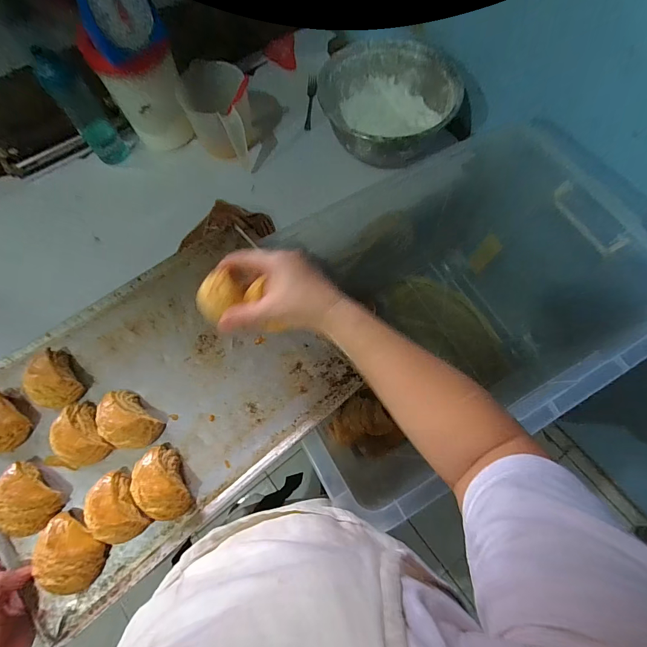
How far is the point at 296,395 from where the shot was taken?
1.563 feet

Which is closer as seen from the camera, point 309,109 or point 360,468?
point 360,468

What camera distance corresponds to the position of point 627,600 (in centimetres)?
16.4

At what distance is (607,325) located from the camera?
675 millimetres

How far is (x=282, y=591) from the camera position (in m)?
0.21

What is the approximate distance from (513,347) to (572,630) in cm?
77.0

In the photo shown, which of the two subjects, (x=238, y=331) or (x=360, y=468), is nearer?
(x=238, y=331)

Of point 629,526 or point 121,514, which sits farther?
point 629,526

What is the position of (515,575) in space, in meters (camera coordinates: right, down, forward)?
(0.109, 0.143, 0.199)

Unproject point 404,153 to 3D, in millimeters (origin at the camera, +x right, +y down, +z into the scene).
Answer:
(164, -347, 714)

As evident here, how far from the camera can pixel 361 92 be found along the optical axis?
0.86 metres

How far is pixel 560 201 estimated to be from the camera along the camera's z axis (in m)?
0.64

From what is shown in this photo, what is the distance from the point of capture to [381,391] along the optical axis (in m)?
0.37

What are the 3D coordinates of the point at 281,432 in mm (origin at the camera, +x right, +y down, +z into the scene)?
(-55, 142, 457)

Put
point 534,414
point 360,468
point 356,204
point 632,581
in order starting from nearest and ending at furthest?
point 632,581 < point 534,414 < point 356,204 < point 360,468

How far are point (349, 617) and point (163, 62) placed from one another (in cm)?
93.2

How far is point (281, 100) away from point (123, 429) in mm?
880

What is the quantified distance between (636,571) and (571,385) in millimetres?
342

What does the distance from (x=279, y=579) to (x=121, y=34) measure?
871mm

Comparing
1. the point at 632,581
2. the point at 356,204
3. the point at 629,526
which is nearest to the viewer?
the point at 632,581

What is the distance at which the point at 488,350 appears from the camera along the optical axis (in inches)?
33.86

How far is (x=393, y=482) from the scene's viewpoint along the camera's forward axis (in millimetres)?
685

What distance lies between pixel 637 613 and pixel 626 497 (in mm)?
1529
